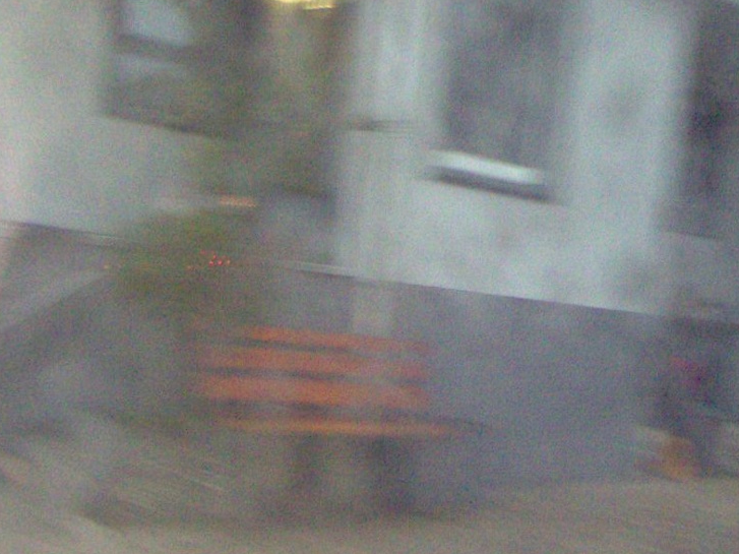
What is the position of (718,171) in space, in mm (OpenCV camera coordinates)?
(3671, -1079, 10180)

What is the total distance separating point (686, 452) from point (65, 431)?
461cm

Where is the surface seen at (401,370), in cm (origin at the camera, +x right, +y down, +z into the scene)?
(21, 57, 634)

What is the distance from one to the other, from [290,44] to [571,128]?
85.8 inches

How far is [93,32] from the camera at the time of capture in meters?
7.06

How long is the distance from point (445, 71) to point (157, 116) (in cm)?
206

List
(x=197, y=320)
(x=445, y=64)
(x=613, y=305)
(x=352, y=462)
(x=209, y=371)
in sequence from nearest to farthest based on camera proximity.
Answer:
(x=197, y=320) < (x=209, y=371) < (x=352, y=462) < (x=445, y=64) < (x=613, y=305)

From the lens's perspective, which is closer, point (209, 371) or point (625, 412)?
point (209, 371)

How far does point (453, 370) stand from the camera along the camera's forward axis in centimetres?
673

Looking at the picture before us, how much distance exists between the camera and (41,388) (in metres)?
6.92

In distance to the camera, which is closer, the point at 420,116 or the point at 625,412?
the point at 420,116

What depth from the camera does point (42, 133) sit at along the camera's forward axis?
22.8 ft

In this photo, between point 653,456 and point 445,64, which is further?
point 653,456

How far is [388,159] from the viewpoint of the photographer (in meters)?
6.33

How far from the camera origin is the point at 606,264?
7.39 metres

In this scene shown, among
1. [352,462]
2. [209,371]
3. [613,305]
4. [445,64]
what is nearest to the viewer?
[209,371]

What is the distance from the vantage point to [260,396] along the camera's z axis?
19.2 feet

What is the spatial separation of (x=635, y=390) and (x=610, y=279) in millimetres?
890

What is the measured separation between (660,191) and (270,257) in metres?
3.39

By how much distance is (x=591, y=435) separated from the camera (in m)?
7.37

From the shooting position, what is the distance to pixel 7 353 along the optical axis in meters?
6.77

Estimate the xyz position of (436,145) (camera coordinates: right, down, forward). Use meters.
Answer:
(0.46, -0.83, 6.64)

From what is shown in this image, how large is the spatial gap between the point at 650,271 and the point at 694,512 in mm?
1843
